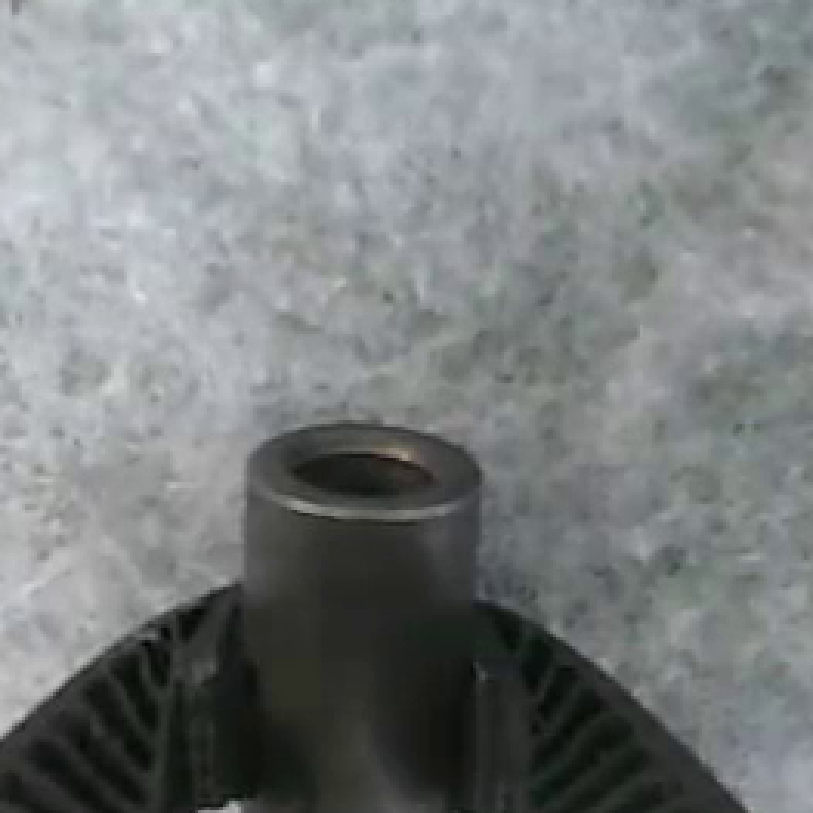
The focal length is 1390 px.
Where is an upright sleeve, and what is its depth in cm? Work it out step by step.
Position in the image: (363, 551)
Endpoints: (246, 658), (471, 666)
Span in pixels = √((471 - 246)² + (666 - 658)²) = 225 px
Actual span ≈ 1.8 cm
Distance from the camera = focal length × actual span / span in pixels = 1390 × 1.8 / 225 = 11.1 cm
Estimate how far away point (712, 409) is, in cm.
12.7
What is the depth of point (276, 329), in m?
0.124
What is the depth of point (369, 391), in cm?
12.6
